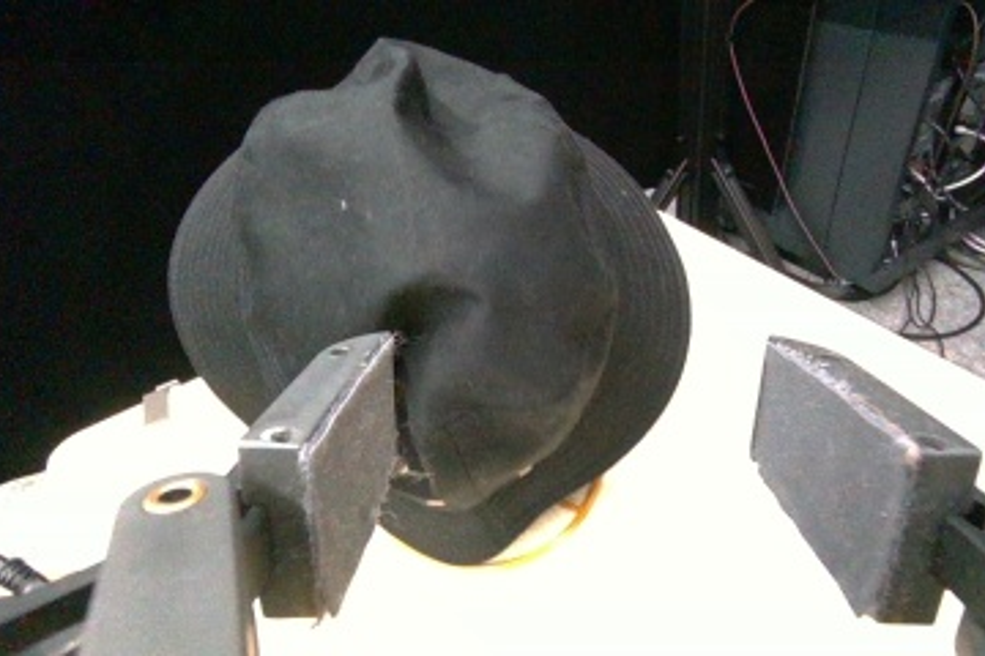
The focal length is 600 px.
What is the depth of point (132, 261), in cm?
101.4
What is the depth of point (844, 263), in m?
1.422
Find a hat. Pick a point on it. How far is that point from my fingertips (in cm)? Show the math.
Where the fingertips would meet: pixel (563, 362), depth ≈ 11.2 cm
Hat: pixel (441, 274), depth ≈ 18.2 cm
Ahead = object depth - fingertip depth = 18.2 - 11.2 = 7.0 cm
Right of the fingertips ≈ -3.1 cm
Down from the fingertips ≈ -2.3 cm
Total distance = √(ahead² + right² + down²) = √(7.0² + (-3.1)² + (-2.3)²) = 8.0 cm
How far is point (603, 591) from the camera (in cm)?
33.3
